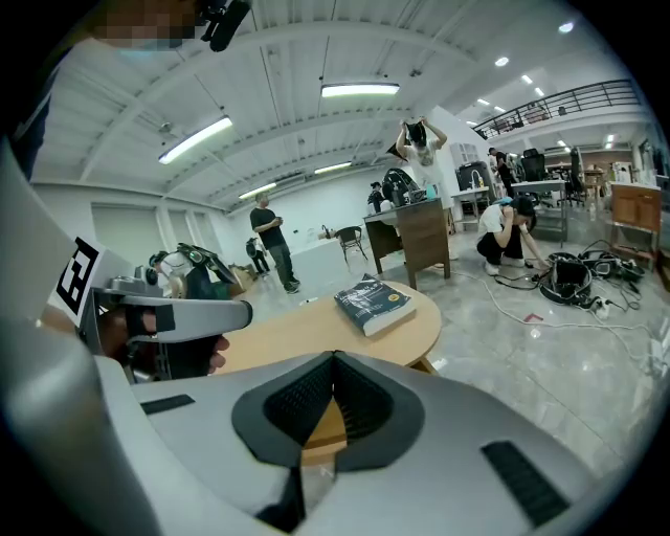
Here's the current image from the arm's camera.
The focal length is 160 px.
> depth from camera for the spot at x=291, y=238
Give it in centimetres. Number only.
470.0
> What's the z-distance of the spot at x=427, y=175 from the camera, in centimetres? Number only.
132.4
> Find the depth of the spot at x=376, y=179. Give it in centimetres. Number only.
471.1
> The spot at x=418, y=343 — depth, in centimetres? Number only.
31.8
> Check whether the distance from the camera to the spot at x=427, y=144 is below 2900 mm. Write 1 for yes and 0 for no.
1
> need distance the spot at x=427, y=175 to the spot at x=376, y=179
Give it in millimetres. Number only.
4000
